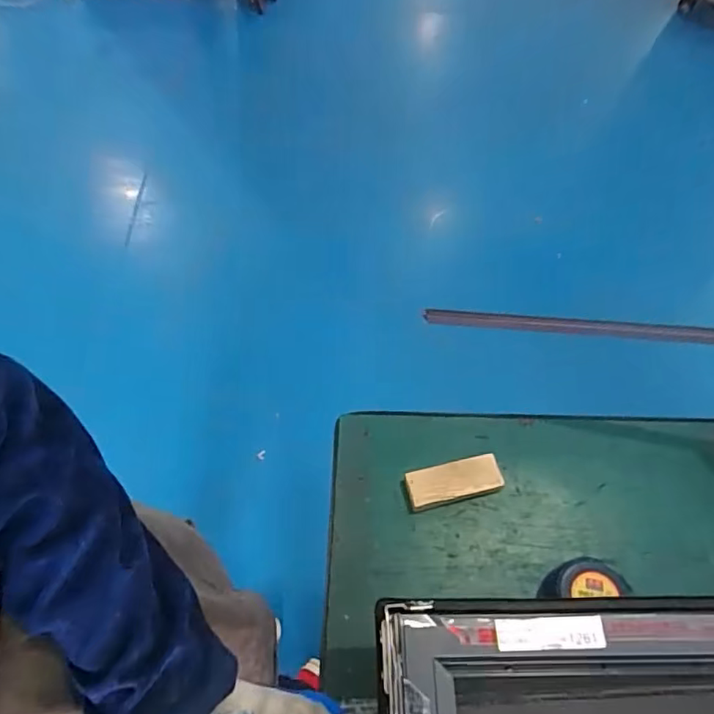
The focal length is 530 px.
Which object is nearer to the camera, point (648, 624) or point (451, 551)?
point (648, 624)

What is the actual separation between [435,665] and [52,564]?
24.6 centimetres

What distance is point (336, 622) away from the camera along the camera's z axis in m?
0.484

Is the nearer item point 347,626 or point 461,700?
point 461,700

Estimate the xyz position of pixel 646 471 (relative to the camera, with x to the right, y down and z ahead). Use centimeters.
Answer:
(30.2, 12.0, 55.2)

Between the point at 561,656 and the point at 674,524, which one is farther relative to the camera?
the point at 674,524

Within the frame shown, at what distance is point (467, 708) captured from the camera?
0.355 meters

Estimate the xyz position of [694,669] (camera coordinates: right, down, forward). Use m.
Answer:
(0.223, 0.206, 0.350)

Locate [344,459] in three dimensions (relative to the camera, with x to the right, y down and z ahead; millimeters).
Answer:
(-14, 111, 569)

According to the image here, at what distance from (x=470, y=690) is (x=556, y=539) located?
0.685 ft

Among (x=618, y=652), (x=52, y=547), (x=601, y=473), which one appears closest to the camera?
(x=52, y=547)

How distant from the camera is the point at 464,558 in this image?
51.2cm

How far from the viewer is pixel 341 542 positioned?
1.694 feet

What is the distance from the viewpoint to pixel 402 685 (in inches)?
13.36

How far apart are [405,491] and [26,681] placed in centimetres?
34.1

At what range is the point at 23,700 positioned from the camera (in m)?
0.328

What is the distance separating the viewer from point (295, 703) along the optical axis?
34.2 centimetres

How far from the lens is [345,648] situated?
476 mm

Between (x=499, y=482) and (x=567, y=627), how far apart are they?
187 millimetres

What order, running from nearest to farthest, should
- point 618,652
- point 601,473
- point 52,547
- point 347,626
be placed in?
point 52,547 → point 618,652 → point 347,626 → point 601,473

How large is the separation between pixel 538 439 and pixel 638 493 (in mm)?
109

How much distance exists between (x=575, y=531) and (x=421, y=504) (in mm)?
154

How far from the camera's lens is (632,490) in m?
0.543
